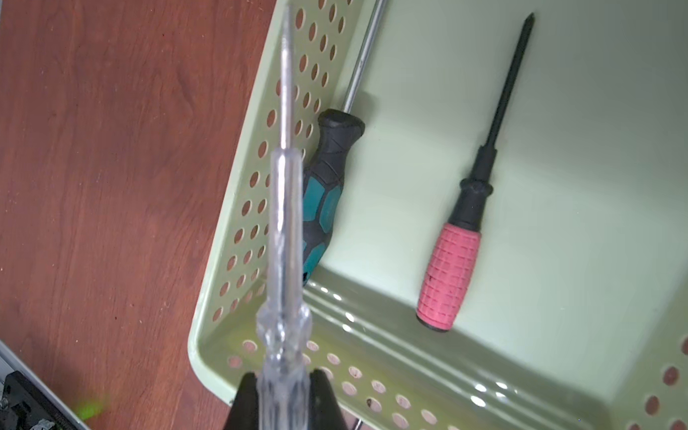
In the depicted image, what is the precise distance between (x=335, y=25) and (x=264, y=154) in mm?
82

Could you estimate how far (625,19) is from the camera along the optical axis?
180mm

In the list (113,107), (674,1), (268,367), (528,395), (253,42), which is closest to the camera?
(268,367)

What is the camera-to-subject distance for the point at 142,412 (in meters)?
0.289

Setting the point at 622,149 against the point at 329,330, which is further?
the point at 329,330

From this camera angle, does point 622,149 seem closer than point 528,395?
Yes

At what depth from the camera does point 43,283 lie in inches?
12.21

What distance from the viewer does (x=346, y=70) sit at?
0.698 feet

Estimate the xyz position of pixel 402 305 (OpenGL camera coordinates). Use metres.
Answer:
(0.034, -0.052, -0.218)

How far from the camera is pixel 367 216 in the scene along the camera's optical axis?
8.53 inches

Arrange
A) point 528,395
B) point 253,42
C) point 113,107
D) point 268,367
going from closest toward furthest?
1. point 268,367
2. point 528,395
3. point 253,42
4. point 113,107

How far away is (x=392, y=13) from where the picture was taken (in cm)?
20.2

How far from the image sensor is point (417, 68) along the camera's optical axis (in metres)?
0.202

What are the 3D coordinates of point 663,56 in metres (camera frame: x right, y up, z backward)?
(0.145, 0.069, -0.179)

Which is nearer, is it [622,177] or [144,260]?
[622,177]

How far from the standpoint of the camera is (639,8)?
178 mm

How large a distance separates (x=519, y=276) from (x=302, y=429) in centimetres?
15.3

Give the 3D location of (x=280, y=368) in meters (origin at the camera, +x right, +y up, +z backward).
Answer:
(-0.017, -0.037, -0.086)

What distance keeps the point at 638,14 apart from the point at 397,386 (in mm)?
214

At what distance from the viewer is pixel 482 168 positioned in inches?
7.59

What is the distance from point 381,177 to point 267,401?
14.7 cm

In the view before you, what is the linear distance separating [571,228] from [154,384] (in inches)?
12.91

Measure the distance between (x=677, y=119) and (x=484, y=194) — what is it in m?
0.085
